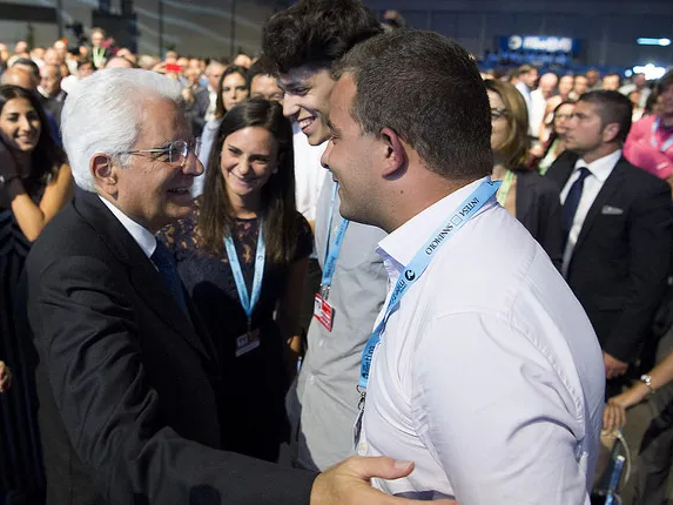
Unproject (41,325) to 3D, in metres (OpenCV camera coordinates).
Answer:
(-0.67, 0.17, 1.44)

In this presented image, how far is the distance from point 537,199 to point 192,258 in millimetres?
1751

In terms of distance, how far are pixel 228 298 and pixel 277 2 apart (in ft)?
82.9

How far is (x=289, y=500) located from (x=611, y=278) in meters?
2.79

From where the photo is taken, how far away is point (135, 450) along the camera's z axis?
123 cm

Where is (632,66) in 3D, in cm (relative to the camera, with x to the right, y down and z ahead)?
(1140, -717, 2480)

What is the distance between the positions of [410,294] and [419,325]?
0.09 meters

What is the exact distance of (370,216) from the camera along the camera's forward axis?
1287 millimetres

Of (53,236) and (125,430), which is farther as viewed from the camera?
(53,236)

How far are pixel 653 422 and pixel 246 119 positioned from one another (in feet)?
7.38

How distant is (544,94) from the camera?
11.6 metres

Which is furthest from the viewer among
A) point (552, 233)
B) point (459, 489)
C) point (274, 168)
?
point (552, 233)

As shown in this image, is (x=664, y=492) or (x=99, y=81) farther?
(x=664, y=492)

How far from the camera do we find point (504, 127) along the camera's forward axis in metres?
3.39

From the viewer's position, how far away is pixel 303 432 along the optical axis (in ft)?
6.91

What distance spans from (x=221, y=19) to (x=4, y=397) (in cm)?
2256

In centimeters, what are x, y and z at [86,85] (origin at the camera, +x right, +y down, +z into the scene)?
(-66, -44, 168)

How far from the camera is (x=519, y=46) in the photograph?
25362mm

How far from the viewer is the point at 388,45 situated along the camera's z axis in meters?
1.23

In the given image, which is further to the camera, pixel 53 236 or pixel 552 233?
pixel 552 233

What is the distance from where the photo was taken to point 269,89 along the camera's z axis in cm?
469

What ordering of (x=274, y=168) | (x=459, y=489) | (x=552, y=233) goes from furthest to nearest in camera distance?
(x=552, y=233) → (x=274, y=168) → (x=459, y=489)

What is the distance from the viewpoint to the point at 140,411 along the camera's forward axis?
1282mm
